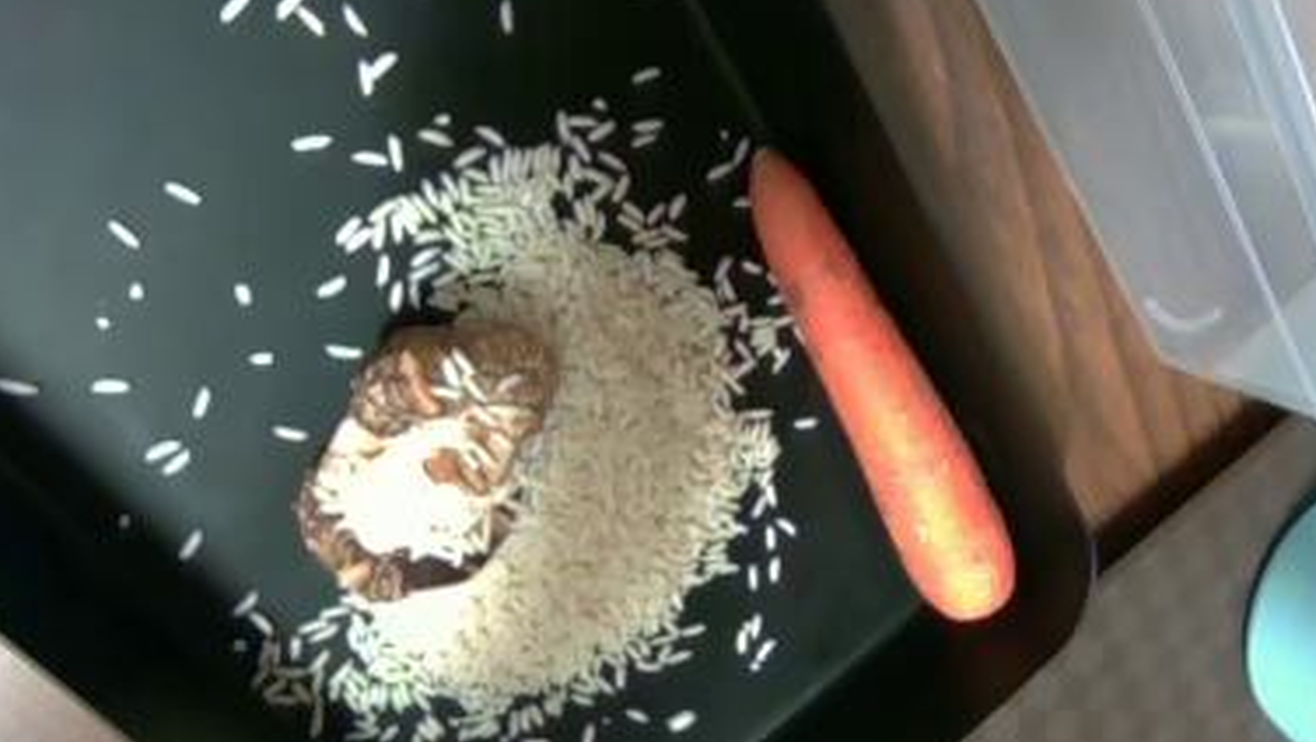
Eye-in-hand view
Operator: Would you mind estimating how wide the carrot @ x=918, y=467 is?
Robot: Approximately 0.8 in
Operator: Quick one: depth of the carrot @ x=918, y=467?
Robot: Approximately 11.3 in
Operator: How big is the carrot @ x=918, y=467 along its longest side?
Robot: Approximately 5.2 in
